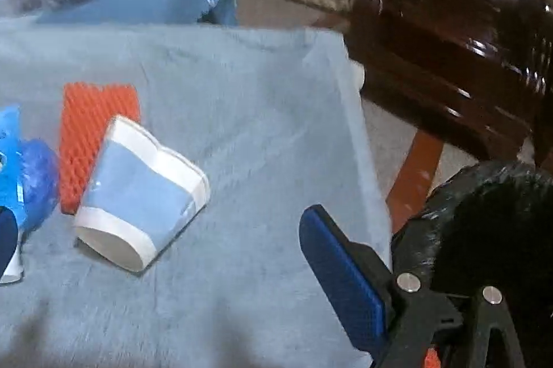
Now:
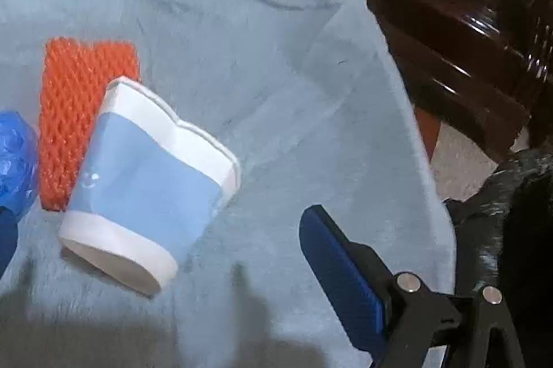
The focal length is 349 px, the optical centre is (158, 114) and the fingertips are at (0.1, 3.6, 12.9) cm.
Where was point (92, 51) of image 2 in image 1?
[101, 93]
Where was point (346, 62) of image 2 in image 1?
[312, 95]
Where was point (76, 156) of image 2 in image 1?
[88, 173]
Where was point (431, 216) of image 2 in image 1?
[367, 220]
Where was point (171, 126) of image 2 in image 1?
[155, 151]
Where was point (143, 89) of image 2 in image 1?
[134, 124]
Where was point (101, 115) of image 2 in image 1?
[104, 143]
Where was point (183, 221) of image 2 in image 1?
[161, 217]
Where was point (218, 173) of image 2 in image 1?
[189, 185]
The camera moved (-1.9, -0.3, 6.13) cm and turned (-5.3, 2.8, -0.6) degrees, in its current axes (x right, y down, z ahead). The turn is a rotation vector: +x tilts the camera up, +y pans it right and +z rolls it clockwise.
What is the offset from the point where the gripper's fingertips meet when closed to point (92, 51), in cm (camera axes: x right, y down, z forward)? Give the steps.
Match in image 1: (101, 93)
Lens distortion: small
Without the rotation = (101, 93) rotated by (5.3, -2.8, 0.6) degrees = (83, 59)
Parallax in x = 83 − 92 = -9 px, too small to triangulate
Depth by eye ≈ 24.1 cm
Right of the camera ≈ -4.7 cm
Down from the camera ≈ -4.5 cm
Offset = (right, down, depth) − fingertips = (-4.7, -4.5, 24.1) − (0.1, 3.6, 12.9) = (-4.8, -8.1, 11.2) cm
Between the fingers? no
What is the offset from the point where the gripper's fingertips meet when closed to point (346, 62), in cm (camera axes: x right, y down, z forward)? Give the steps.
Match in image 1: (312, 95)
Lens distortion: too large to triangulate
Depth by eye ≈ 24.0 cm
Right of the camera ≈ 14.6 cm
Down from the camera ≈ -4.1 cm
Offset = (right, down, depth) − fingertips = (14.6, -4.1, 24.0) − (0.1, 3.6, 12.9) = (14.5, -7.7, 11.1) cm
Between the fingers? no
